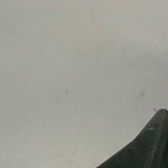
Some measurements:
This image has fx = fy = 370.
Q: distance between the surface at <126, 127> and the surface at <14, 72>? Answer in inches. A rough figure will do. 6 in.
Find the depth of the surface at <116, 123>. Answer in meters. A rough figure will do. 0.48 m.
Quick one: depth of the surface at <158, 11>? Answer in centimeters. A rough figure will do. 53 cm.
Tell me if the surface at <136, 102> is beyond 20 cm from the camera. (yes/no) Yes.
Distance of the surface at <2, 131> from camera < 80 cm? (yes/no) Yes.
